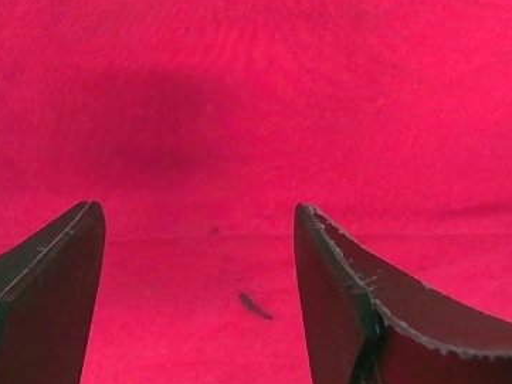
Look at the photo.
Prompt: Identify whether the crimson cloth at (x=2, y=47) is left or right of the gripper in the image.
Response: left

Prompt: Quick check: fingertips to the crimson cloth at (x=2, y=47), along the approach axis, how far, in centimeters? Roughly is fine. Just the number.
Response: 5

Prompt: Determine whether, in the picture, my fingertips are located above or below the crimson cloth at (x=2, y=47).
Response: below

